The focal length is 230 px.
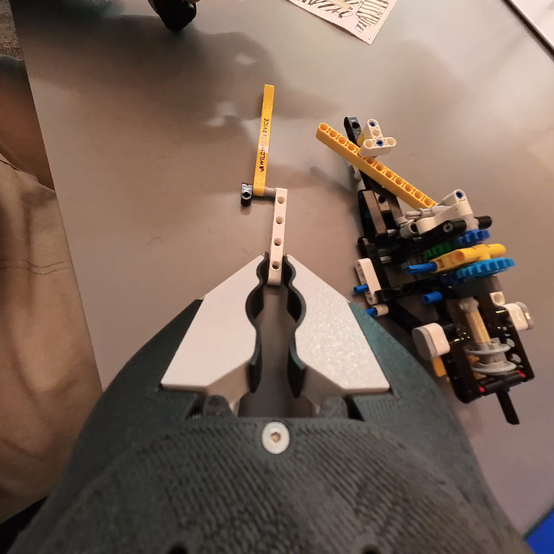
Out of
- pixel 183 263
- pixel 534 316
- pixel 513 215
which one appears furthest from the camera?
pixel 513 215

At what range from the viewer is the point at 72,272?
5.94 inches

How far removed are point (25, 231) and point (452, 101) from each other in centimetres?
38.0

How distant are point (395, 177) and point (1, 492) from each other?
0.334 m

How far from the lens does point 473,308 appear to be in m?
0.124

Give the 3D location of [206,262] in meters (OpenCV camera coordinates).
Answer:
(-0.046, -0.010, 0.151)

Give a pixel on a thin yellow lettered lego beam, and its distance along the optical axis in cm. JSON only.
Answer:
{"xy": [263, 140], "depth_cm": 17.6}

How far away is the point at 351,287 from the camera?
0.160m

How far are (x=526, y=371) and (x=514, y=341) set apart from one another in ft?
0.050

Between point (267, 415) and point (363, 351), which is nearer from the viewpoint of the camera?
point (363, 351)

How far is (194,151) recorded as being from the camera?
0.563 ft

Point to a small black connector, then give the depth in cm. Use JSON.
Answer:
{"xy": [245, 194], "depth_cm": 16.4}

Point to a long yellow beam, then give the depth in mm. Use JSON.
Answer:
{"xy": [398, 183], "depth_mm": 162}

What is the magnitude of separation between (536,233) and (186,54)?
13.02 inches

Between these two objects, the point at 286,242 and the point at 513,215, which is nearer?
the point at 286,242

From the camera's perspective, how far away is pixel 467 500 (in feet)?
0.145

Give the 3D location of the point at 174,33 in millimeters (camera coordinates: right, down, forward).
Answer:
(-88, -208, 199)

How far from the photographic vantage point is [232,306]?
91mm

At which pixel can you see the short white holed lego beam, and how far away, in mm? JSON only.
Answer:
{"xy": [278, 237], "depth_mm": 155}

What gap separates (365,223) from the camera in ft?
0.553

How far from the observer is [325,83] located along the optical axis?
0.209 metres
